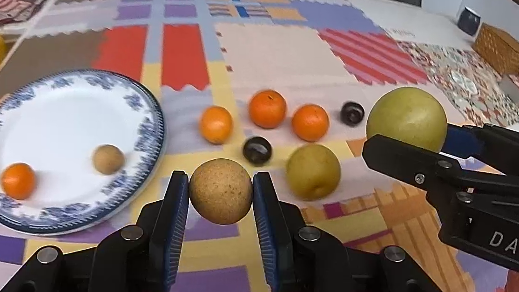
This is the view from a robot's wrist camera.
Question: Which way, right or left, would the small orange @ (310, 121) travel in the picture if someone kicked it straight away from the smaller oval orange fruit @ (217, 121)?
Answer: Right.

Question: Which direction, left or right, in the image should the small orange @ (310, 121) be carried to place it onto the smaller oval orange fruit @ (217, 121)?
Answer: Left.

